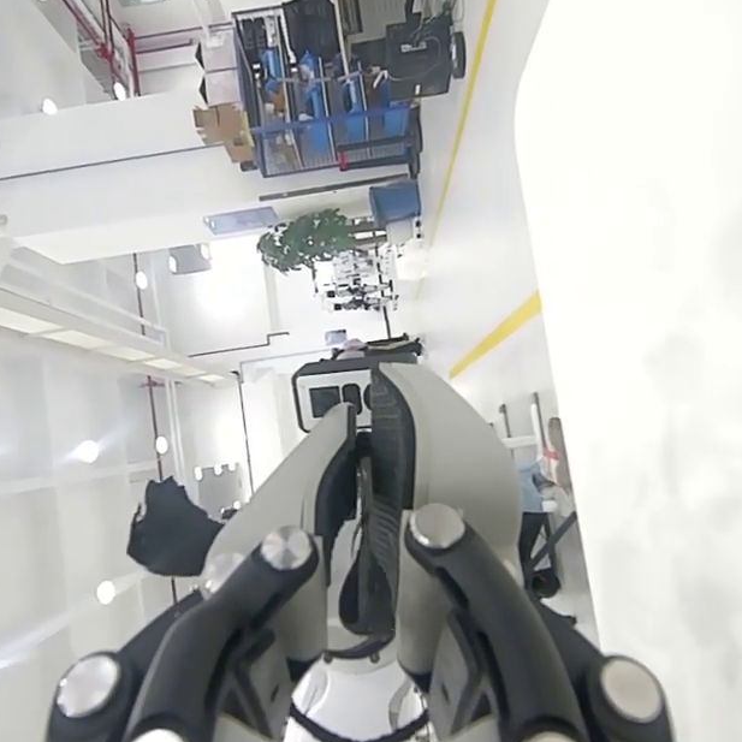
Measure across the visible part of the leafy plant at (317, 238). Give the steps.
True size ≈ 108.9 cm
Endpoints: (264, 259), (353, 225)
Size in the image = sqrt((353 - 264)^2 + (259 - 225)^2) = 95 px
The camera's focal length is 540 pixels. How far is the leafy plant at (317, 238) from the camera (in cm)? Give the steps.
Distance from the camera = focal length * true size / size in the image = 540 * 108.9 / 95 = 619.0 cm
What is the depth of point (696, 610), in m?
0.30
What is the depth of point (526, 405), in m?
2.99
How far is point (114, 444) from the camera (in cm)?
660.1
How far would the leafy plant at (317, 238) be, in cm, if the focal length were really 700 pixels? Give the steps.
Distance from the camera = focal length * true size / size in the image = 700 * 108.9 / 95 = 802.4 cm
